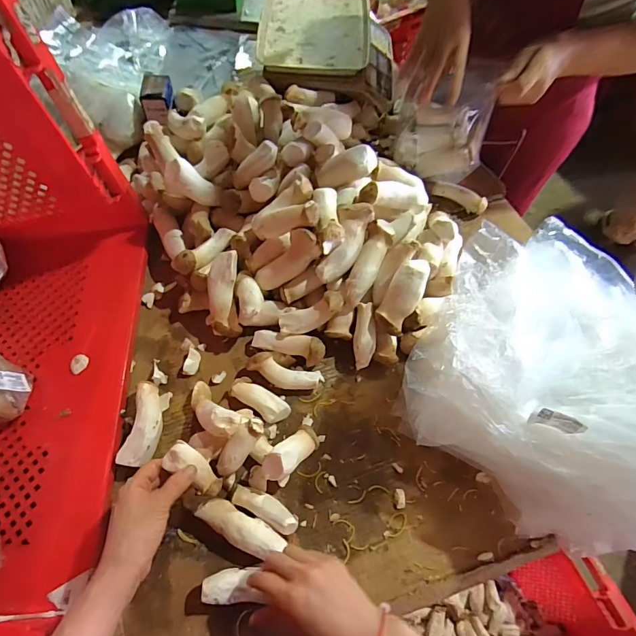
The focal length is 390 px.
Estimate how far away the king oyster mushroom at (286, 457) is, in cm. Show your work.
Opposite edges: (312, 429), (265, 478)
Actual size ≈ 8.4 cm
Apparent size = √((312 - 265)² + (478 - 429)²) = 68 px
Depth = focal length · actual size / apparent size = 390 · 8.4 / 68 = 48.2 cm
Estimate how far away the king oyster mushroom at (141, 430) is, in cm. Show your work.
Opposite edges: (154, 384), (129, 468)
Actual size ≈ 11.6 cm
Apparent size = √((154 - 129)² + (468 - 384)²) = 88 px
Depth = focal length · actual size / apparent size = 390 · 11.6 / 88 = 51.4 cm
